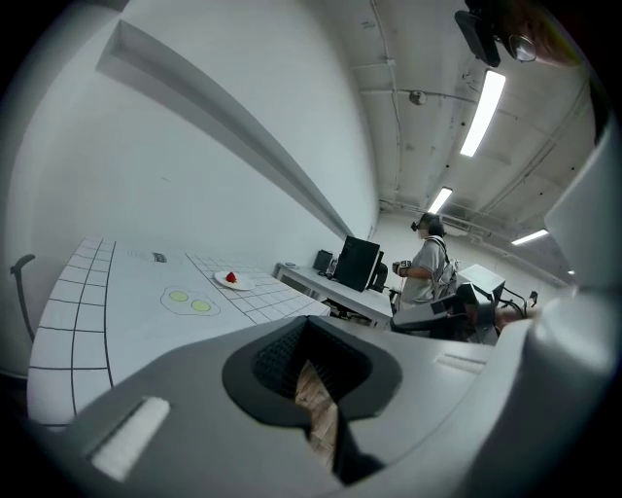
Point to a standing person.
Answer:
[428, 262]

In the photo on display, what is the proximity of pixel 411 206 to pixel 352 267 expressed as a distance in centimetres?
390.1

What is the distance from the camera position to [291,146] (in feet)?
2.615

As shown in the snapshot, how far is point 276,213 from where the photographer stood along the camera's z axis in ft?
3.546

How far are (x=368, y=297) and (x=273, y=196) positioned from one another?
1146 mm

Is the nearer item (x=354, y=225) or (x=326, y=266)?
(x=326, y=266)

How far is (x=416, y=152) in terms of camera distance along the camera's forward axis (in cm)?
210.7

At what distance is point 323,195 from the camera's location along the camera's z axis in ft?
4.303

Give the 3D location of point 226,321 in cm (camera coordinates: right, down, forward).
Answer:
(-18.8, 16.7, 28.3)

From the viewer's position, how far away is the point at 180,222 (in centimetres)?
55.0

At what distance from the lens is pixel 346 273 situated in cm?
138.1

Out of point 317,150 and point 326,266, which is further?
point 326,266

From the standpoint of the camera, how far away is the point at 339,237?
2432mm

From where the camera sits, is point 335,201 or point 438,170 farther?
point 438,170

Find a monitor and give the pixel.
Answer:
(358, 262)

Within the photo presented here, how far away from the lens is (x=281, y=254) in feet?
4.176

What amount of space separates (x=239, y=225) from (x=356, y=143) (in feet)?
5.815

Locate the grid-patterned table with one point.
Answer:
(88, 321)

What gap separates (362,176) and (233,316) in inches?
98.66

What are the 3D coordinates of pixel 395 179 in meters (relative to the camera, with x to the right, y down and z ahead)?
(2.029, -1.634, 3.055)

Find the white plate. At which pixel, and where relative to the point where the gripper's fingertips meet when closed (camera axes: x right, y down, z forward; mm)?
(242, 286), offset (-253, 87, 381)
